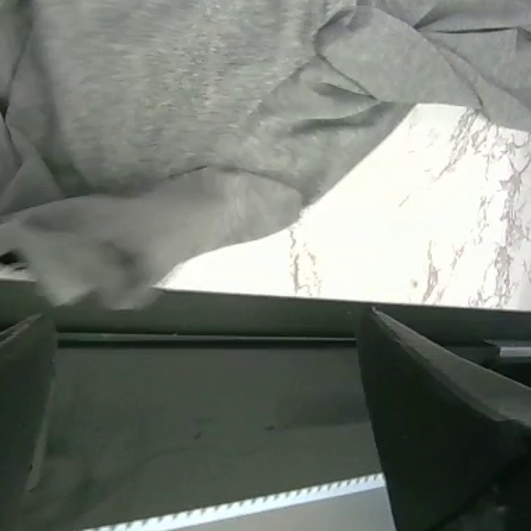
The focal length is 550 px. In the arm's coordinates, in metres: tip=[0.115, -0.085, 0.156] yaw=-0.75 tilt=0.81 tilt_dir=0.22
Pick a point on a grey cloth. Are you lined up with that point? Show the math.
Grey cloth: at (127, 97)
Going straight down, the gripper lands at: (81, 253)
Error right in the image: about 0.036 m
Error up in the image: about 0.067 m
Image right, in the arm's axes = (cos(yaw), sin(yaw)) = (cos(-0.75), sin(-0.75)) = (0.732, -0.682)
Image up, in the arm's axes = (-sin(yaw), cos(yaw)) = (0.682, 0.732)
Move = error right * image right + error up * image up = 0.036 * (0.732, -0.682) + 0.067 * (0.682, 0.732) = (0.072, 0.024) m
Goal = tip + move = (0.115, -0.085) + (0.072, 0.024) = (0.187, -0.061) m
Length of the move = sqrt(0.072^2 + 0.024^2) = 0.076 m
Lined up (within 0.02 m)? 0.076 >= 0.02, so no
